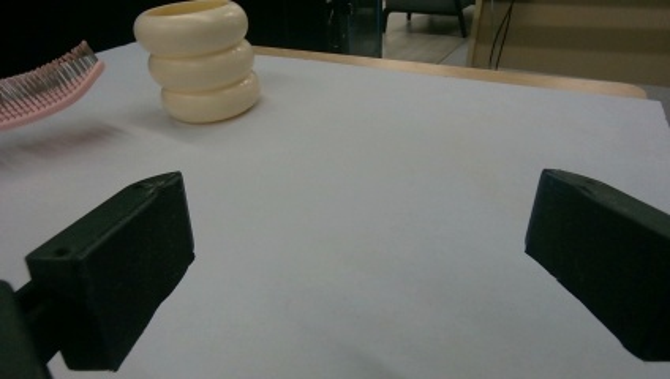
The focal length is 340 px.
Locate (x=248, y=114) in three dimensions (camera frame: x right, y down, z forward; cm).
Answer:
(-9.0, -7.8, 36.0)

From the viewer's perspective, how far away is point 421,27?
3.528 meters

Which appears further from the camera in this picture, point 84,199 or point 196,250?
point 84,199

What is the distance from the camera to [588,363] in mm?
135

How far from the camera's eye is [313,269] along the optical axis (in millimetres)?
186

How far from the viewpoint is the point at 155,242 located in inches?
2.87

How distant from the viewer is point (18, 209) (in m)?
0.253

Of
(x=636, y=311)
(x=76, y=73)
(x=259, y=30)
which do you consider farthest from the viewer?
(x=259, y=30)

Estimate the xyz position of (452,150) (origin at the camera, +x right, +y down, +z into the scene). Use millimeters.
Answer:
(93, -30, 270)

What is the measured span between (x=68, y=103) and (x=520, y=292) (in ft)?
1.195

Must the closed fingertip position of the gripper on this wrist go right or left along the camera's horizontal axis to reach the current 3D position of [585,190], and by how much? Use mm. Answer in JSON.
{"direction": "right", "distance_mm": 48}

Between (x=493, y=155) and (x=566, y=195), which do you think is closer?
(x=566, y=195)

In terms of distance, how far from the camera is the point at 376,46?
2.152 meters

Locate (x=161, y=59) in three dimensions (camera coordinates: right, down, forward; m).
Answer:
(-0.157, -0.118, 0.311)

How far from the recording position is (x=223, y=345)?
15.5 centimetres

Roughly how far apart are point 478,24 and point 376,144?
136.5 cm

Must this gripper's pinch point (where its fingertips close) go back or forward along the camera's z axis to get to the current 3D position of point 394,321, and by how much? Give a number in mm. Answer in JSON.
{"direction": "forward", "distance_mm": 45}

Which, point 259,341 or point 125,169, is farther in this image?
point 125,169

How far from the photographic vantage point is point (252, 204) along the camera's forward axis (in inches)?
9.32

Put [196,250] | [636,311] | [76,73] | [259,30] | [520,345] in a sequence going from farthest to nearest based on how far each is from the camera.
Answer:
1. [259,30]
2. [76,73]
3. [196,250]
4. [520,345]
5. [636,311]

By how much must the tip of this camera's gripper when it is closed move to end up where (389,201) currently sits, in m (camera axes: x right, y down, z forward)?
(0.027, 0.001, 0.114)

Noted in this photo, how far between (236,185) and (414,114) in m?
0.181

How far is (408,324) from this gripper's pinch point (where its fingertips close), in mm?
74

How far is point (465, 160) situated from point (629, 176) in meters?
0.104

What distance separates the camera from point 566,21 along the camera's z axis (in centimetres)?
120.8

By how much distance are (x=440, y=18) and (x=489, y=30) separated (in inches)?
111.24

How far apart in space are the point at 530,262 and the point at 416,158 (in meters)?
0.115
